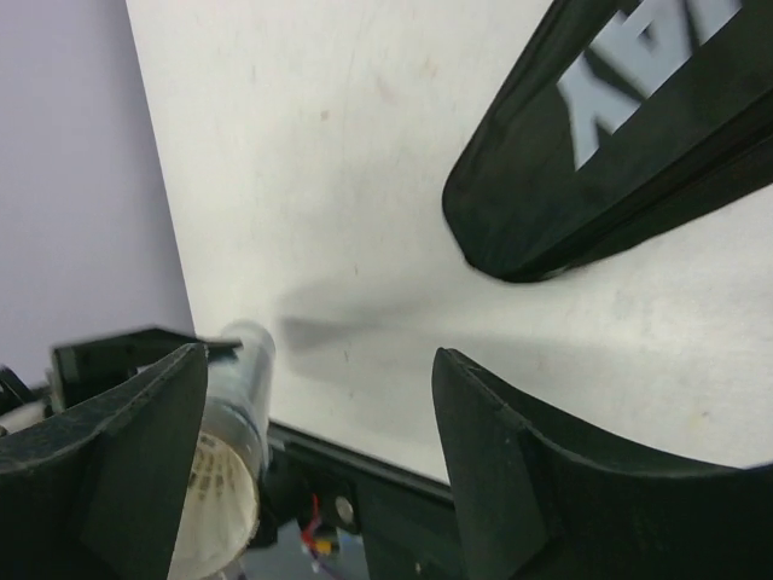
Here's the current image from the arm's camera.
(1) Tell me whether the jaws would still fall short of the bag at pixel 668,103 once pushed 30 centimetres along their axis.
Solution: No
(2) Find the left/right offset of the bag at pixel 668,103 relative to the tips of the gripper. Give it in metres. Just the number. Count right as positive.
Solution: +0.182
